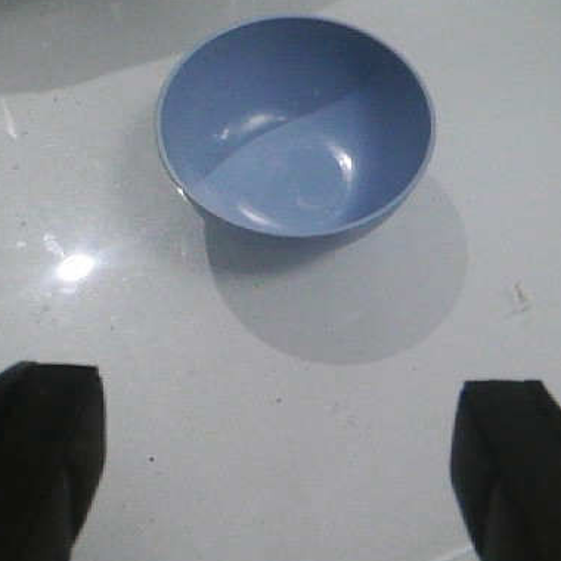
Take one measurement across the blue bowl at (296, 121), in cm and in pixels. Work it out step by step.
True size ≈ 13.2 cm
Edge pixels: (157, 126), (433, 126)
Size in the image = 433 - 157 = 276 px
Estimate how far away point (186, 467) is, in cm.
32.3
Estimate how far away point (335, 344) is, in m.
0.351
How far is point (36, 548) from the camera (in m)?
0.081
